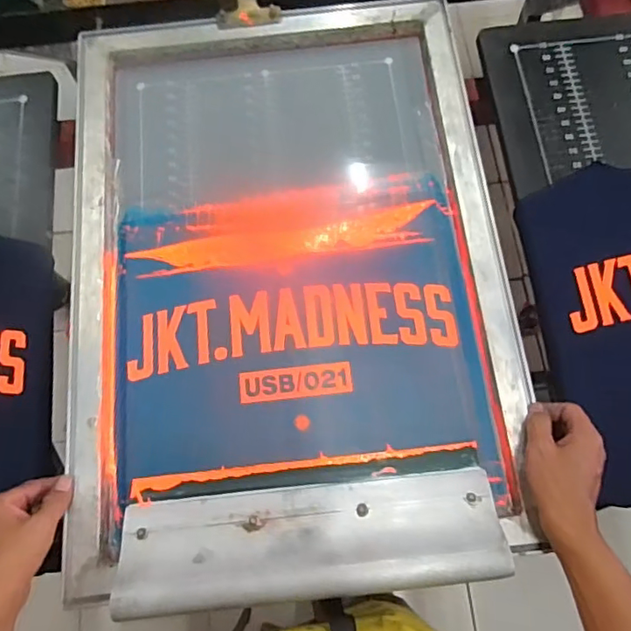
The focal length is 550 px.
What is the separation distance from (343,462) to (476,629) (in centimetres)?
88.8

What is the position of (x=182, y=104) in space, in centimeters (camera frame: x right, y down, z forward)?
(-16.6, -26.3, 69.1)

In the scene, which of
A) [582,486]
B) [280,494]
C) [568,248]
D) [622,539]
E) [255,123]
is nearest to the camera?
[582,486]

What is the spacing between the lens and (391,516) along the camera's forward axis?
499 millimetres

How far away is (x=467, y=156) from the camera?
0.623 metres

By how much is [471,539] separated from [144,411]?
1.137ft

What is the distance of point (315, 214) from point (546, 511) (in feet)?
1.282

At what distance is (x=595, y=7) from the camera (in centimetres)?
72.5

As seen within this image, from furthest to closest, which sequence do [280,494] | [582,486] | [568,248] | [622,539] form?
[622,539], [568,248], [280,494], [582,486]

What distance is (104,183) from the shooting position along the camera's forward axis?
63.2cm

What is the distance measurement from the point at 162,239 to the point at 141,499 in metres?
0.286

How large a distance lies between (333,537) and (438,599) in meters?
0.901

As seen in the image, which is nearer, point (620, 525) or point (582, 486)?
point (582, 486)

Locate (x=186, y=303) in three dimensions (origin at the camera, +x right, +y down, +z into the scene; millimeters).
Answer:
(-144, -13, 610)

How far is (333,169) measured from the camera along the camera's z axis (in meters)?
0.655

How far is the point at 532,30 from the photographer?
709mm

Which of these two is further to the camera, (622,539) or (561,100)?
(622,539)

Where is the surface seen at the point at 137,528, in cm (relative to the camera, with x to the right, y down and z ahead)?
(-16.5, 19.8, 50.3)

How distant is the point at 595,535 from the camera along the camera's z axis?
1.464 ft

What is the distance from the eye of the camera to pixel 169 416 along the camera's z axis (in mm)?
571

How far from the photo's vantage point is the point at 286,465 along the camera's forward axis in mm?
547

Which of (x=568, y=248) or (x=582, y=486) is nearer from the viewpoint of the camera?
(x=582, y=486)

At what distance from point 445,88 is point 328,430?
0.423 metres
